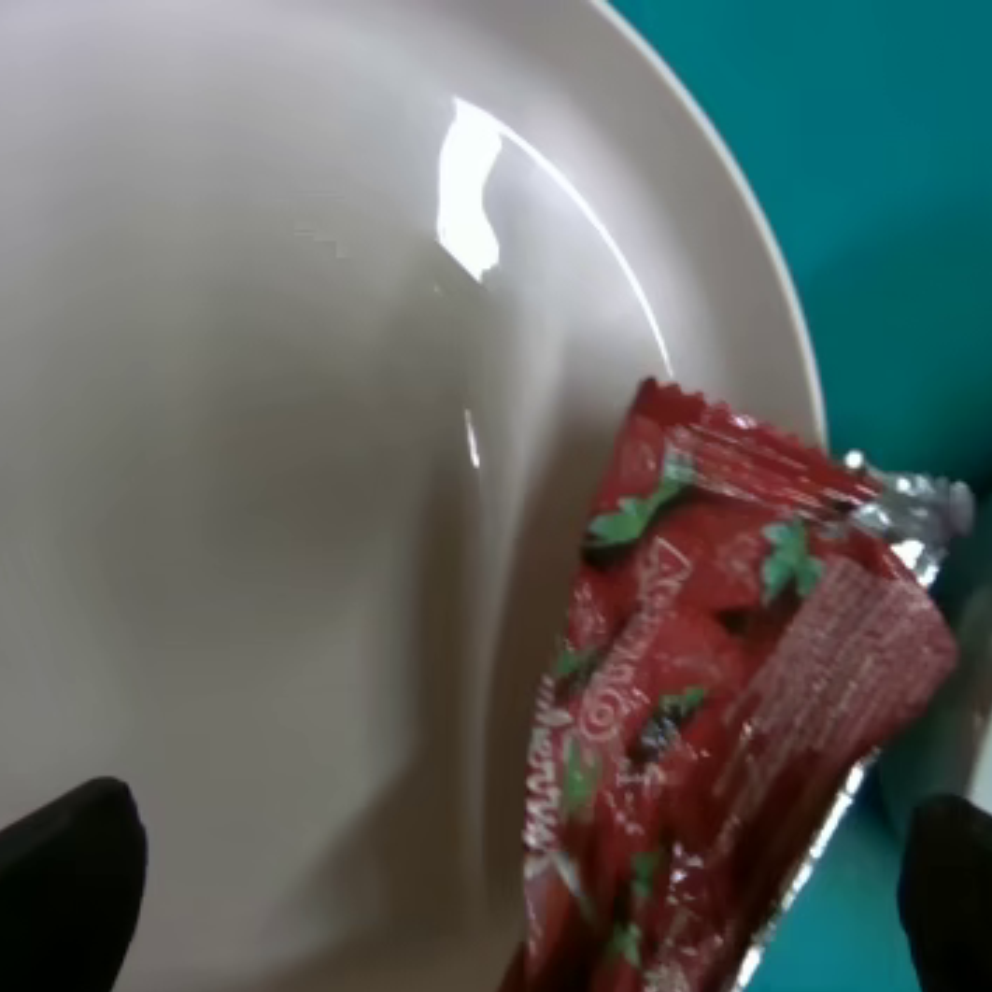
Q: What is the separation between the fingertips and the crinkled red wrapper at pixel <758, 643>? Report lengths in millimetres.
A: 42 millimeters
